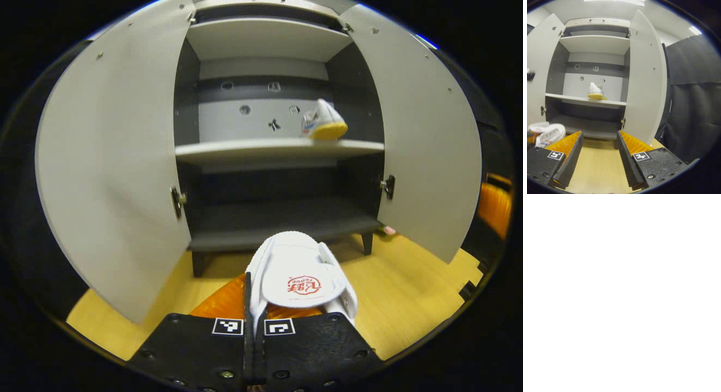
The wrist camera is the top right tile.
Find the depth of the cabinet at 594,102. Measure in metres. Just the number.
0.404

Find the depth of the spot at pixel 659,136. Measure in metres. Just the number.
1.157

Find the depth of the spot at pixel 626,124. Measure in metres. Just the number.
0.391

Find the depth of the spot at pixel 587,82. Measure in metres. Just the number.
0.654

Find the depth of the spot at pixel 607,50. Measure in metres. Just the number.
0.620

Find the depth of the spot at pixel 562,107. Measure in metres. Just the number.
0.572

